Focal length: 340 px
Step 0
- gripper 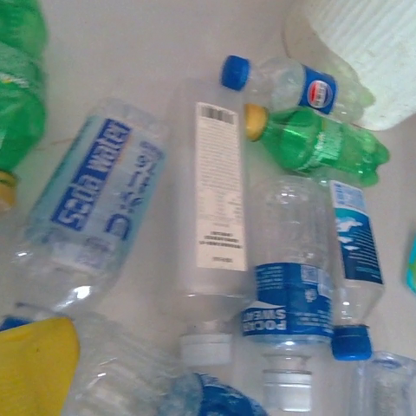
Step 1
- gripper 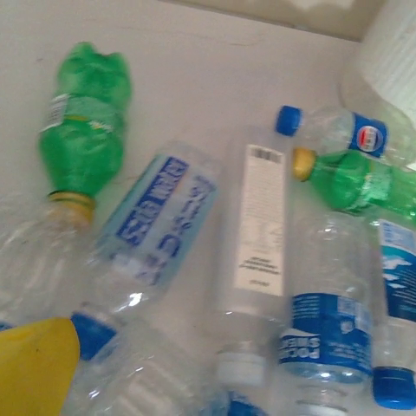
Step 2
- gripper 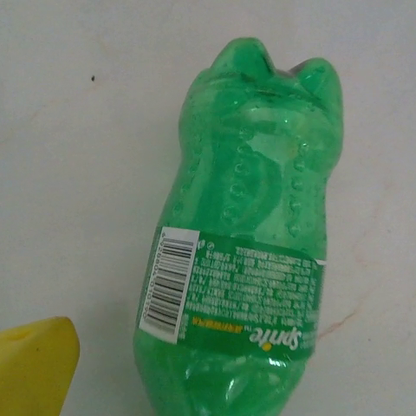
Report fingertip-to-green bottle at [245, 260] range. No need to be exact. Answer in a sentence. Measured from the fingertips, the green bottle at [245, 260] is 21mm away.
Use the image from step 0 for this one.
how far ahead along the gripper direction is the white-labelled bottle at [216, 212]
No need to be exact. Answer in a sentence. The forward distance from the fingertips along the gripper's pointing direction to the white-labelled bottle at [216, 212] is 126mm.
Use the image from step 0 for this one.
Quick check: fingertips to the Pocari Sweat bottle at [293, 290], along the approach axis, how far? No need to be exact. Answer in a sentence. The remaining forward travel before the fingers are even with the Pocari Sweat bottle at [293, 290] is 106mm.
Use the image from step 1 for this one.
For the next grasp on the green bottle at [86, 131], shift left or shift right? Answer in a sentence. The green bottle at [86, 131] is positioned to the gripper's left.
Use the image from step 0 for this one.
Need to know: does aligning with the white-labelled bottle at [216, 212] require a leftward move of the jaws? yes
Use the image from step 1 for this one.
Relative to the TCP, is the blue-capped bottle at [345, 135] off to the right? yes
